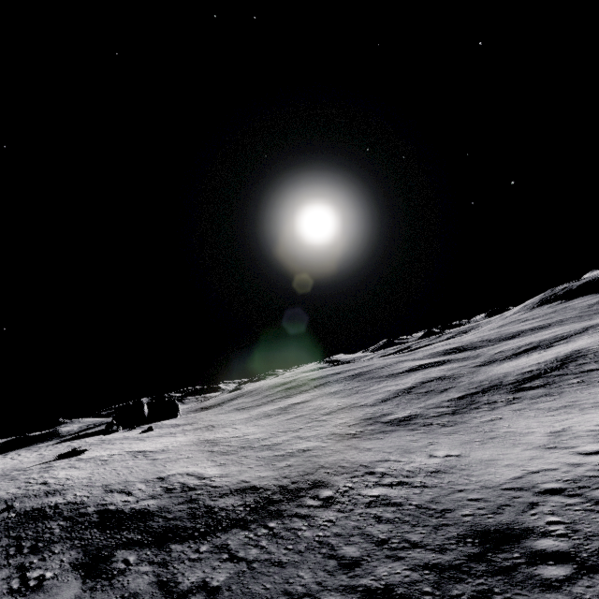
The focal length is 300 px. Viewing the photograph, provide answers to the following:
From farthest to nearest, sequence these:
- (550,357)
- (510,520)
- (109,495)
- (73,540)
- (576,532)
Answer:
(550,357)
(109,495)
(73,540)
(510,520)
(576,532)

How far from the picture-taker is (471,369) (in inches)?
2067

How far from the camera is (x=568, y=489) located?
14.4 metres

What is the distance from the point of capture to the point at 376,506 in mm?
17609

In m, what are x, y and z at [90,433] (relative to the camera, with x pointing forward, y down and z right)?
(72.50, 32.51, -50.64)

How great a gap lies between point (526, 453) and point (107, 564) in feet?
86.7

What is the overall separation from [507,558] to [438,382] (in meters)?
39.1

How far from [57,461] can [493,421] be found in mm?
52917

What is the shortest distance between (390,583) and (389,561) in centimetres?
123

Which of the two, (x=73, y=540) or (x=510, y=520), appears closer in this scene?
(x=510, y=520)

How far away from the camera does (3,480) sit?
107 feet

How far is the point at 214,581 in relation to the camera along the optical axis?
1481 cm

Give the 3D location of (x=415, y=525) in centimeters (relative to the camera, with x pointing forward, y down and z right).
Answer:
(1510, 1140, 583)

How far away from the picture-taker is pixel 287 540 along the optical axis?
1669 cm

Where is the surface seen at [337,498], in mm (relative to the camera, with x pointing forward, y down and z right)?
(19750, 13115, 2500)

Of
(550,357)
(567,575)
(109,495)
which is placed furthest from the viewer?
(550,357)

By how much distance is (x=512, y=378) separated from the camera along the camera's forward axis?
1454 inches

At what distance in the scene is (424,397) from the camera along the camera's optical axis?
41406 mm

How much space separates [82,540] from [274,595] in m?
15.9

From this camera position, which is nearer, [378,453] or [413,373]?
[378,453]

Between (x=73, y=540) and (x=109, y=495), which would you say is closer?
(x=73, y=540)

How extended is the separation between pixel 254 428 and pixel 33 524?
30.5 metres

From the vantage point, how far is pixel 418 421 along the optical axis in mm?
31641
